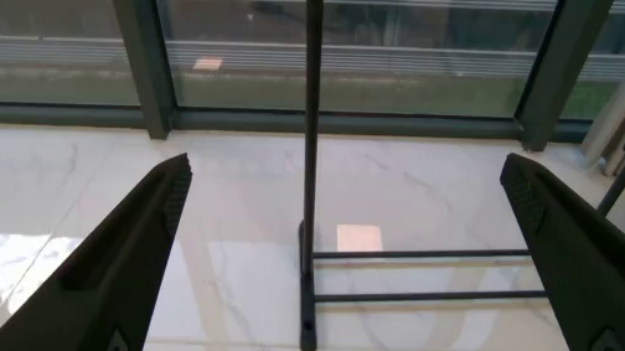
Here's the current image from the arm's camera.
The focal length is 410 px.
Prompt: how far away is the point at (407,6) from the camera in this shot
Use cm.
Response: around 143.0cm

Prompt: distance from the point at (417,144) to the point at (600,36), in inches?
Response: around 29.5in

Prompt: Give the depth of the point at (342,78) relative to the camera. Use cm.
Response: around 159.5cm

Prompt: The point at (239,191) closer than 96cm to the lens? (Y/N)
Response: N

